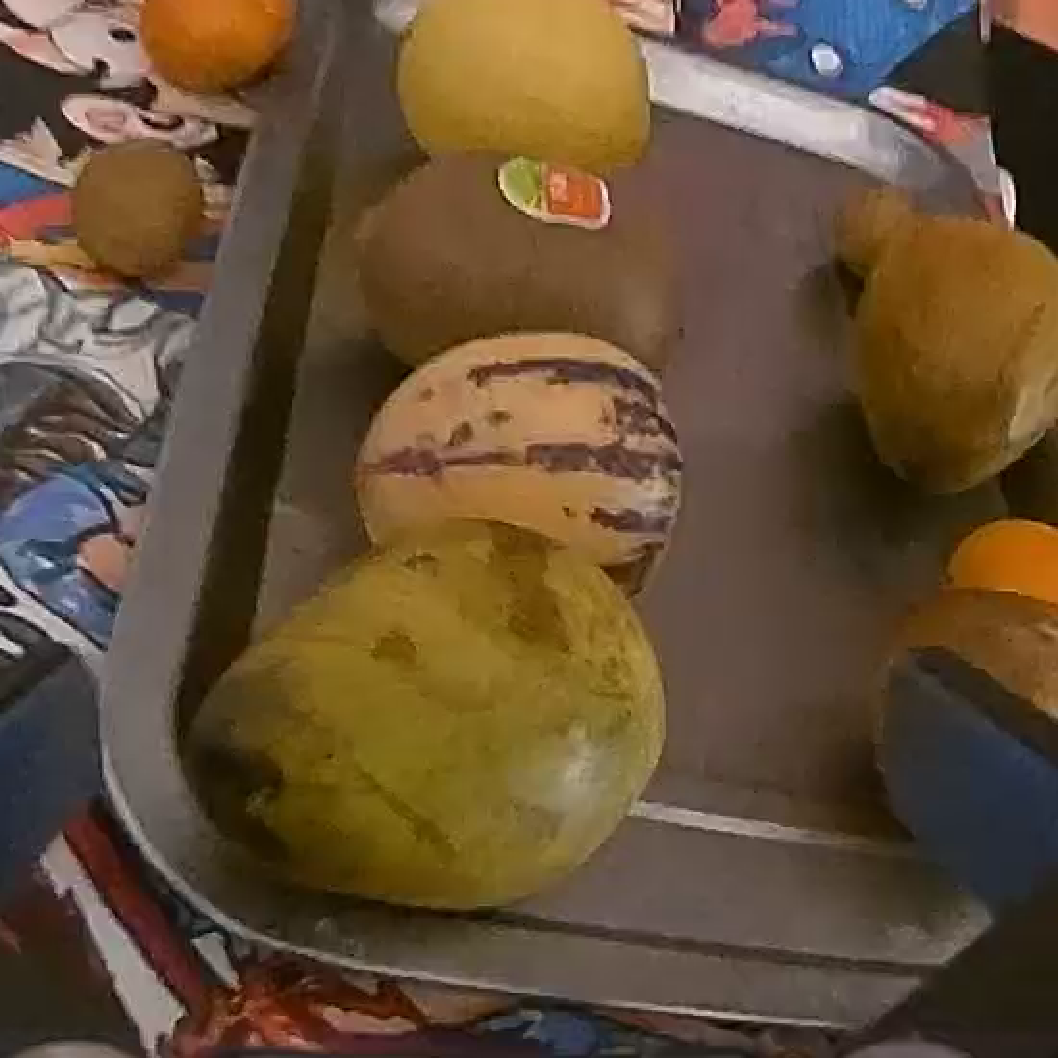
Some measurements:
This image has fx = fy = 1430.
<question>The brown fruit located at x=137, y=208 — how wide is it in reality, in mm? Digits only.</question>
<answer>27</answer>
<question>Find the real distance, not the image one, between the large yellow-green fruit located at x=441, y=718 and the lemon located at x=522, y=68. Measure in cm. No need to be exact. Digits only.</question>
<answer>19</answer>
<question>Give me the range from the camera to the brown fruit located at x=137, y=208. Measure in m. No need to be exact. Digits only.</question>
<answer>0.27</answer>
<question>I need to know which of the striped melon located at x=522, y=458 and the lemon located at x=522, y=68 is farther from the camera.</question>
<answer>lemon</answer>
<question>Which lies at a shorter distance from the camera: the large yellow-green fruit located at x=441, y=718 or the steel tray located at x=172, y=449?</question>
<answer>large yellow-green fruit</answer>
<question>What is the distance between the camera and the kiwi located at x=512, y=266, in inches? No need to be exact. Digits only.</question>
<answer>10</answer>
